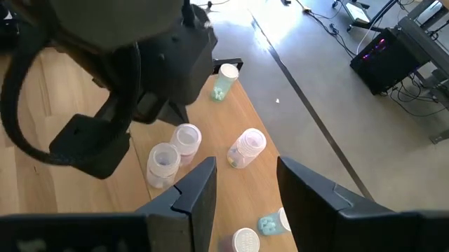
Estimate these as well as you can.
Which is it in the photo: is the plastic cup at (x=186, y=137) to the left or to the right of the light blue bottle at (x=273, y=225)?
left
Should the white cap at (x=245, y=238) go down or up in the frame in order to reach the plastic cup at (x=186, y=137)?
up
If you start at the light blue bottle at (x=273, y=225) and move toward the plastic cup at (x=186, y=137) in the picture, do you go down or up?
up
